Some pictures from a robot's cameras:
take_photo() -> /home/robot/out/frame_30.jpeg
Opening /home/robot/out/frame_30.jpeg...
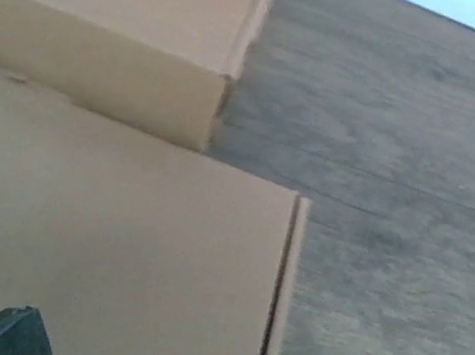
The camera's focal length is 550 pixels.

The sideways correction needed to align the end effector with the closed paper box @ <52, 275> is 9.3 centimetres to the left.
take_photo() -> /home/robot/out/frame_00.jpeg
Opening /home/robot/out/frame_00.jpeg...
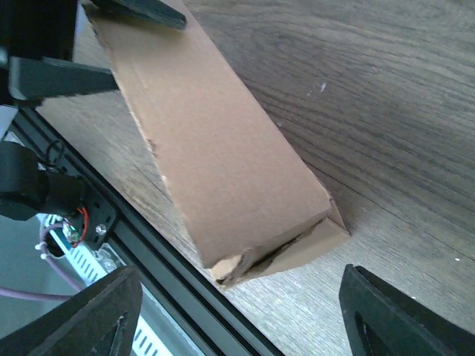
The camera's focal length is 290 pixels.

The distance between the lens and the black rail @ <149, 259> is 38.3 centimetres.
